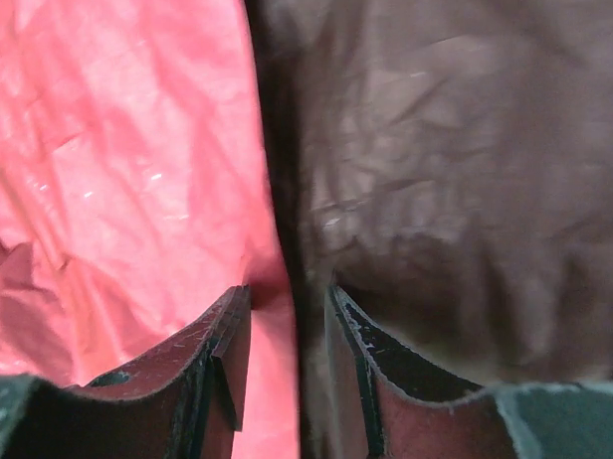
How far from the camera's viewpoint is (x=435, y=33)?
0.12m

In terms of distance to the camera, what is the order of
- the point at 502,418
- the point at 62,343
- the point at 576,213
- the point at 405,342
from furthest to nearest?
1. the point at 62,343
2. the point at 405,342
3. the point at 576,213
4. the point at 502,418

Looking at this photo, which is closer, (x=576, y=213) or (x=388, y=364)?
(x=388, y=364)

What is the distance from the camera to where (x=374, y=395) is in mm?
68

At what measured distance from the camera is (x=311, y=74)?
13.8 centimetres

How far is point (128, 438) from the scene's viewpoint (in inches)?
1.90

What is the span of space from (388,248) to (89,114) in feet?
0.37

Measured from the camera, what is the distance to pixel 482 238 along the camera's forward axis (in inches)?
4.93

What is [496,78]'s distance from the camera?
0.12 meters

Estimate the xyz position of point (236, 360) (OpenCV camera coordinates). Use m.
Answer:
(-0.018, 0.034, 0.112)

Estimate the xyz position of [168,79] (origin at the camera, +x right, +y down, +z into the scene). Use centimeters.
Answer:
(-4.3, -4.7, 13.4)

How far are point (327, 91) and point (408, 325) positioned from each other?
3.11 inches

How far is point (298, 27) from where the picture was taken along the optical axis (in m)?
0.14

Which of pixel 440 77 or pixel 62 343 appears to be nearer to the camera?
pixel 440 77

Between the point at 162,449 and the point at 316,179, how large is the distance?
10.2 centimetres

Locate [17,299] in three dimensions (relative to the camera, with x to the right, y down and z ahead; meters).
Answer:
(-0.128, 0.031, 0.185)

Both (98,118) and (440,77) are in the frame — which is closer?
(440,77)

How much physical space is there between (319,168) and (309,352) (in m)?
0.07

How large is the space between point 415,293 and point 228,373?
6.7cm

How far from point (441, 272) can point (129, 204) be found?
0.11 m

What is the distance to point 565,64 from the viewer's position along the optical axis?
4.31 inches

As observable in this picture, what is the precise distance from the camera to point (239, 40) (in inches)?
4.88

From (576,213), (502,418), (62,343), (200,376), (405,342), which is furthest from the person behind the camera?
(62,343)
